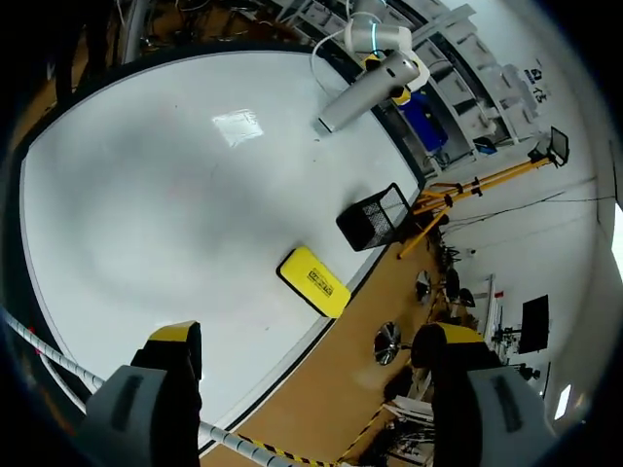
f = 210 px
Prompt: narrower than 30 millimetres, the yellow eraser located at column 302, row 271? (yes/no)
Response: no

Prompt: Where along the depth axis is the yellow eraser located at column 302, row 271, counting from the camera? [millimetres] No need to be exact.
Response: roughly 263 millimetres

